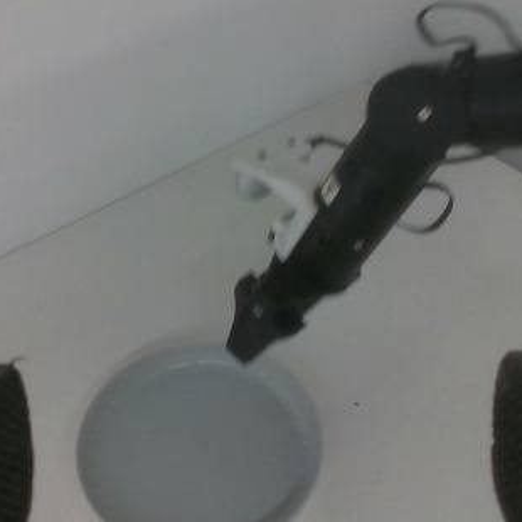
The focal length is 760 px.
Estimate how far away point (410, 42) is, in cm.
101.4
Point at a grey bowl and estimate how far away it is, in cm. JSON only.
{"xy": [199, 435], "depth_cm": 60.7}
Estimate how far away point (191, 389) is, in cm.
63.8
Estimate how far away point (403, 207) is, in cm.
46.9
